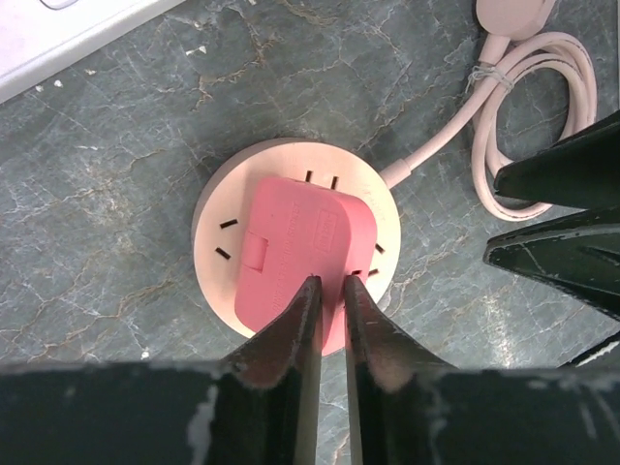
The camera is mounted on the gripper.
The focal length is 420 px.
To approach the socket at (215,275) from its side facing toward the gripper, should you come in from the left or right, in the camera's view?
right
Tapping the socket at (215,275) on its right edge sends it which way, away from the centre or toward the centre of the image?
away from the centre
